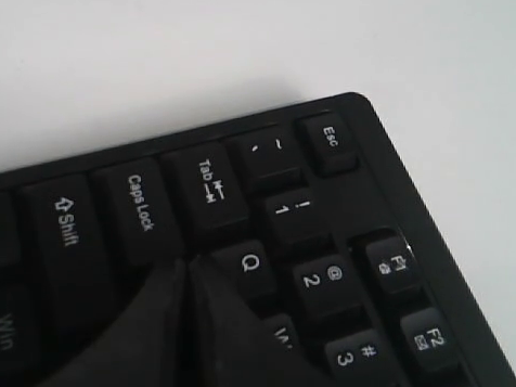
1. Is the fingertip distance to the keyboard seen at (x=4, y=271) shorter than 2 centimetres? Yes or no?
no
